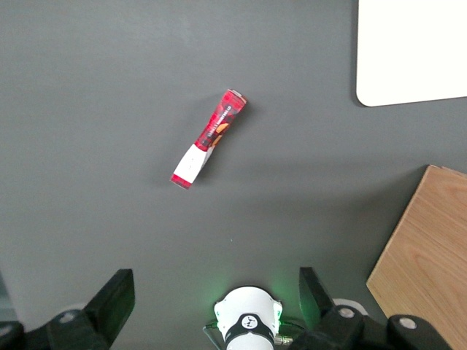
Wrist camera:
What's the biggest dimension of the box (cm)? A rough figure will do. Approximately 23 cm
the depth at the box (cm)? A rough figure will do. Approximately 56 cm
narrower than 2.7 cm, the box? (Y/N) N
